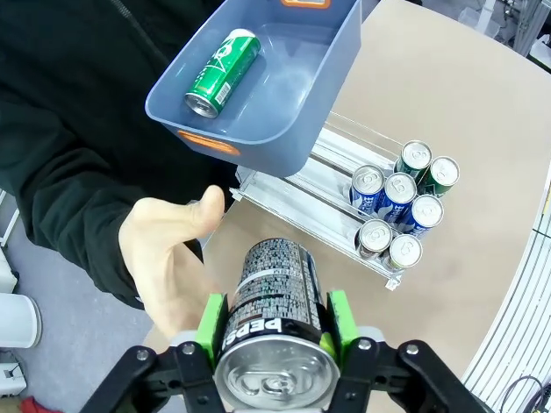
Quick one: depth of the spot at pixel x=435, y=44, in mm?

684

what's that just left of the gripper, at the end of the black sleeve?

It's a person's hand.

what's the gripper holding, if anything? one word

Can

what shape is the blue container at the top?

It's roughly rectangular with rounded corners and an open top.

